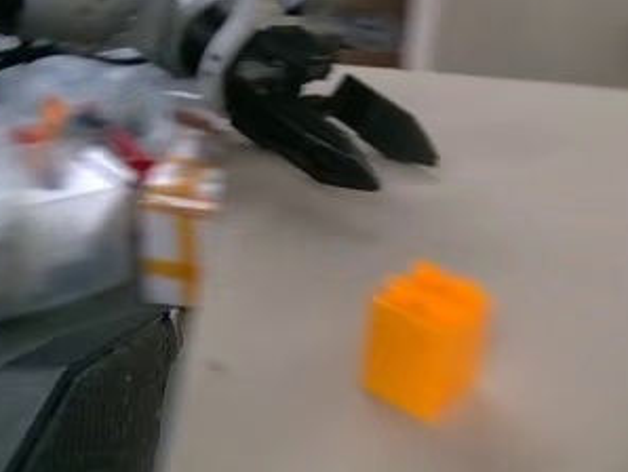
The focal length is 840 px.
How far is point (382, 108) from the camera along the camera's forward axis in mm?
480

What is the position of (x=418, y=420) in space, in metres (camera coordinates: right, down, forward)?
(0.037, 0.065, 0.291)

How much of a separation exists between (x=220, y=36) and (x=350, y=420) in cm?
22.9

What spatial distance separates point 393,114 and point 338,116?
0.03 meters

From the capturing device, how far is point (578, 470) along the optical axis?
0.27 metres

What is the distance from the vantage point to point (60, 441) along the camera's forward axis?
73mm

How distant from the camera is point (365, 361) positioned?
0.30m

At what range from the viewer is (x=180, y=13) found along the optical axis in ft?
1.49

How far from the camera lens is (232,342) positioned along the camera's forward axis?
329mm

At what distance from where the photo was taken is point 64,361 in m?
0.08

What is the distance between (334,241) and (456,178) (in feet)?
0.35

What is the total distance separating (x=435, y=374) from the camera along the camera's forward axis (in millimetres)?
280

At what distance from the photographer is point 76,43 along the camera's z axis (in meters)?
0.44

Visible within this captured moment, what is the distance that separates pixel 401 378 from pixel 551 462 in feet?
0.19

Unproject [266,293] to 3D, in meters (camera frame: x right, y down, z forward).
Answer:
(-0.019, 0.025, 0.364)

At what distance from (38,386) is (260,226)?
341mm

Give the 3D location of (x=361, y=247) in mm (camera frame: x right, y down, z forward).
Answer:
(24, 5, 404)

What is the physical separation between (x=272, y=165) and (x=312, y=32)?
0.264 ft
